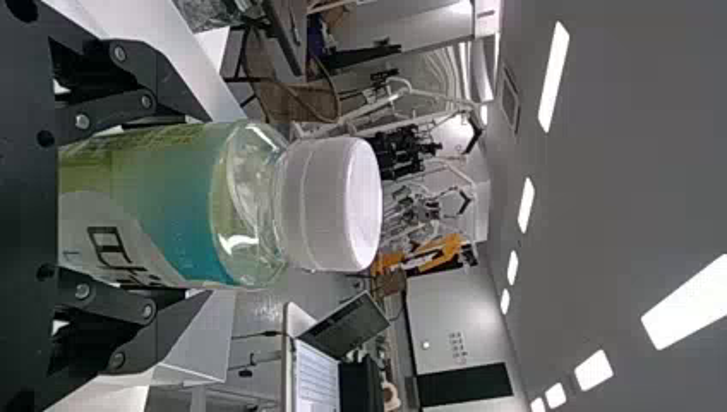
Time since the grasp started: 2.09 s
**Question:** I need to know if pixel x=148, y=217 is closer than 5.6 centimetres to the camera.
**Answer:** no

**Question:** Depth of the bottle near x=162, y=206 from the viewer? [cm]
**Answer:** 11.9 centimetres

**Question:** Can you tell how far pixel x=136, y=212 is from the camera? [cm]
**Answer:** 12.2 centimetres

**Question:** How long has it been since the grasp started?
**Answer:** 2.09 s

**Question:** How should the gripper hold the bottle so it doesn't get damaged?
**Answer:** Firmly, but without crushing it

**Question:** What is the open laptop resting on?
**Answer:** A white table

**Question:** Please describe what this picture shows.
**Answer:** A black gripper holds a clear bottle with a white cap and a green and blue label, in a sideways view of a room with a laptop, tables, robotic equipment and bright ceiling lights.

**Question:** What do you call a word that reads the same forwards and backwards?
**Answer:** A palindrome

